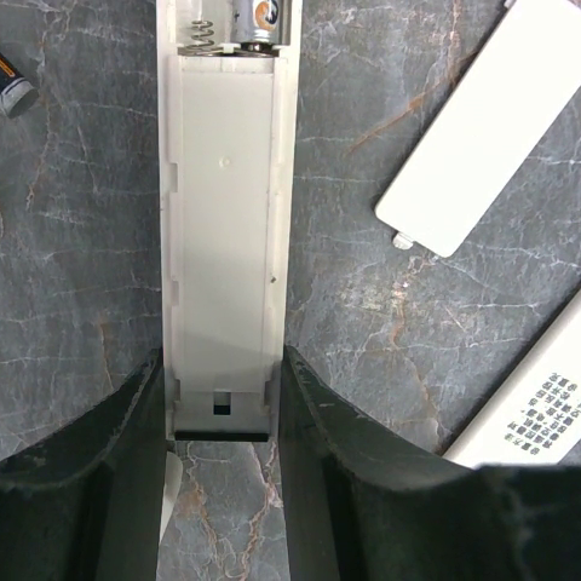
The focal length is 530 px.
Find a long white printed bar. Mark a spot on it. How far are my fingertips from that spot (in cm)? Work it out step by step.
Where the fingertips would meet: pixel (223, 357), depth ≈ 14.9 cm
Long white printed bar: pixel (551, 42), depth ≈ 11.7 cm
Ahead = object depth - fingertip depth = 11.7 - 14.9 = -3.2 cm
Right of the fingertips ≈ 7.5 cm
Down from the fingertips ≈ -7.5 cm
Total distance = √(ahead² + right² + down²) = √((-3.2)² + 7.5² + (-7.5)²) = 11.1 cm
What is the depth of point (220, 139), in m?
0.110
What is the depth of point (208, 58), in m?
0.106
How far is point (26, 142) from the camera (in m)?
0.136
